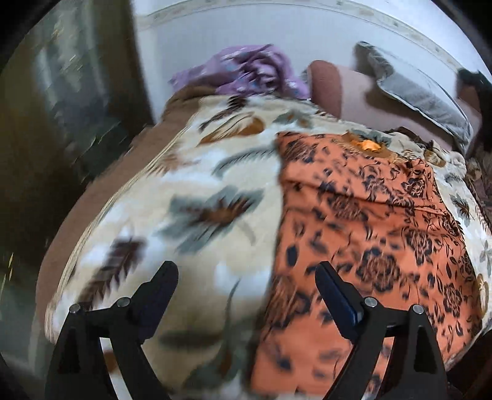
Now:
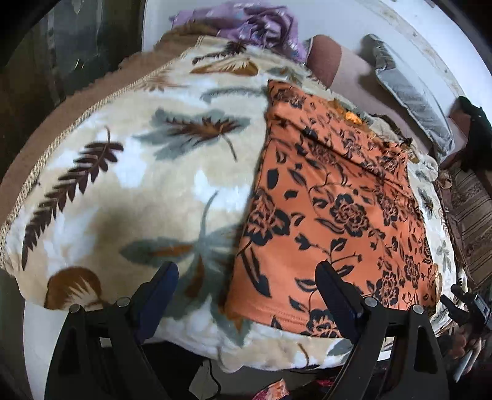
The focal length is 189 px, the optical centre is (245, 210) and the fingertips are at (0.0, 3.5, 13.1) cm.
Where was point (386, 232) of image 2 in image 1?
[421, 271]
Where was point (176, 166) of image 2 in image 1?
[197, 260]
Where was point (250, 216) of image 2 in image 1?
[270, 302]
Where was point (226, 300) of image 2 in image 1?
[252, 375]
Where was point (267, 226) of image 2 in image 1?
[289, 308]
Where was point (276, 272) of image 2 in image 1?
[299, 350]
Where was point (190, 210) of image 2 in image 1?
[214, 304]
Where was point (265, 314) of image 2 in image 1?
[289, 384]
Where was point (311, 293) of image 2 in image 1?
[335, 362]
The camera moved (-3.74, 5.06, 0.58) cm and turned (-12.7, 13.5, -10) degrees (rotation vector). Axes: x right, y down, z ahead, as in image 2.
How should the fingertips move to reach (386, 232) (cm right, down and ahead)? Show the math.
Match in image 1: (421, 271)
Lens distortion: too large to triangulate
Estimated depth ≈ 24.9 cm
Right of the camera ≈ 23.8 cm
Down from the camera ≈ 3.6 cm
Offset = (right, down, depth) - fingertips = (23.8, 3.6, 24.9) - (0.0, 3.5, 13.1) = (23.8, 0.1, 11.8) cm
If I closed now, would that point be between the fingertips? no
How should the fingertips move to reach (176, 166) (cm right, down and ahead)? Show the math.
Match in image 1: (197, 260)
Lens distortion: too large to triangulate
Estimated depth ≈ 20.9 cm
Right of the camera ≈ -8.2 cm
Down from the camera ≈ -5.2 cm
Offset = (right, down, depth) - fingertips = (-8.2, -5.2, 20.9) - (0.0, 3.5, 13.1) = (-8.2, -8.7, 7.8) cm
If I closed now, would that point be between the fingertips? no
